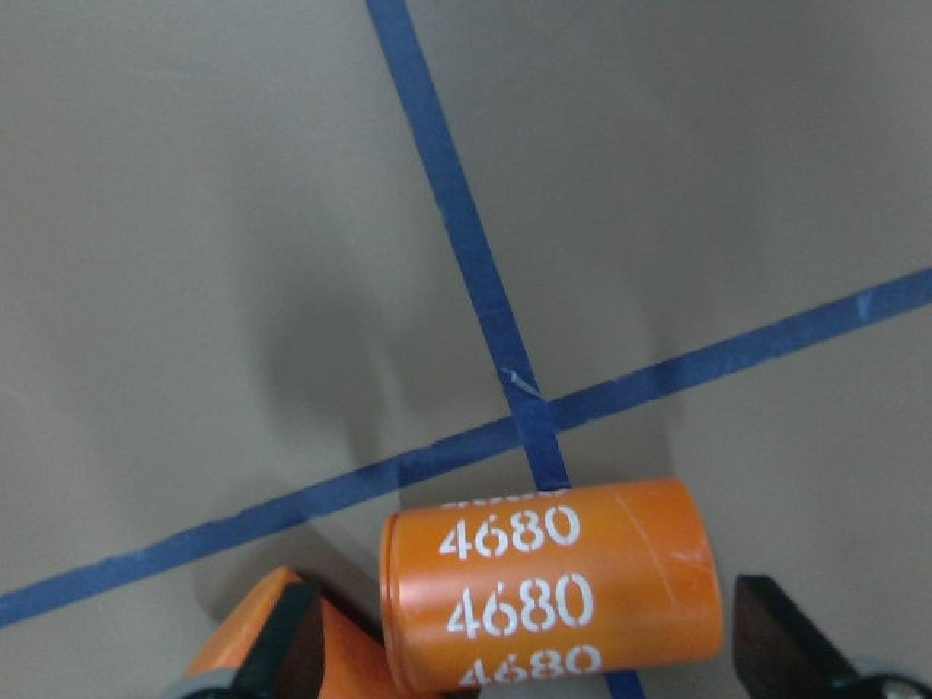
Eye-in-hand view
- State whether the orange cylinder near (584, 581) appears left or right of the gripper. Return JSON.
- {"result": "right"}
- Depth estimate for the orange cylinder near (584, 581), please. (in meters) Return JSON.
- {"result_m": 0.16}
